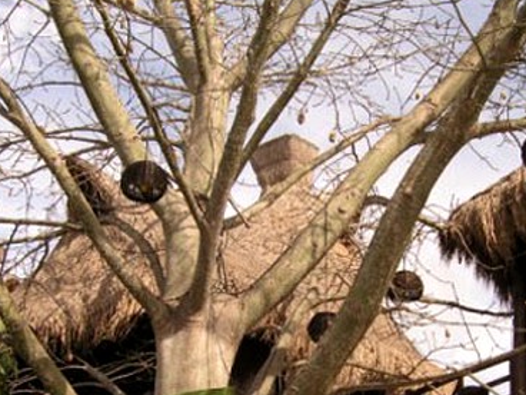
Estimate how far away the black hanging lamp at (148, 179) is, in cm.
637.1
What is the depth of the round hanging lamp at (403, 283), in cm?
826.6
